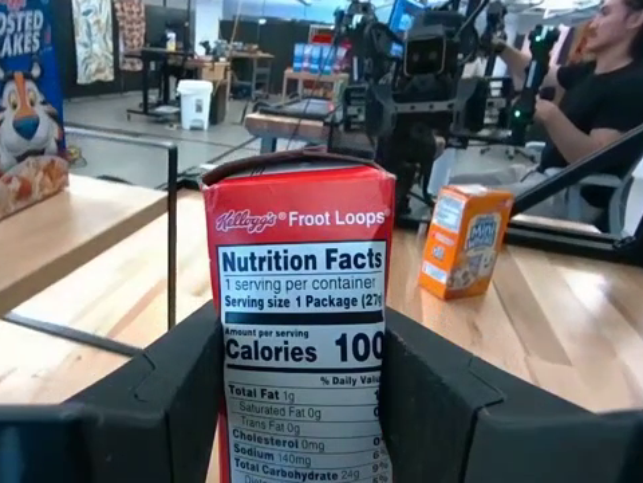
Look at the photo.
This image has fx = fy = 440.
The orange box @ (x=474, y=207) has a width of 8.2 cm.
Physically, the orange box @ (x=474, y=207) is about 12.8 cm in length.
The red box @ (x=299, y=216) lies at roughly 8.7 cm from the camera.
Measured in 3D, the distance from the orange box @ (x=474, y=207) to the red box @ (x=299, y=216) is 42.8 cm.
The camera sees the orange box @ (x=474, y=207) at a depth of 45.3 cm.
